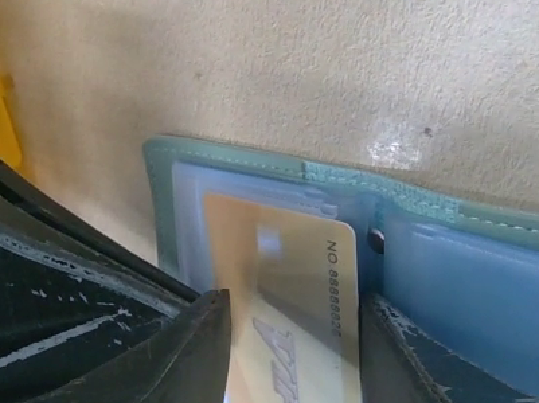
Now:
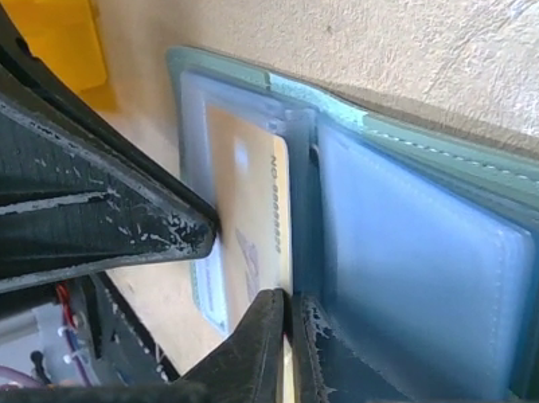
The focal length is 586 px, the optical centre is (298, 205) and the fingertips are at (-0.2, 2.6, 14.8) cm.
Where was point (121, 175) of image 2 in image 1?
[137, 293]
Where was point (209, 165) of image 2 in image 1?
[207, 257]
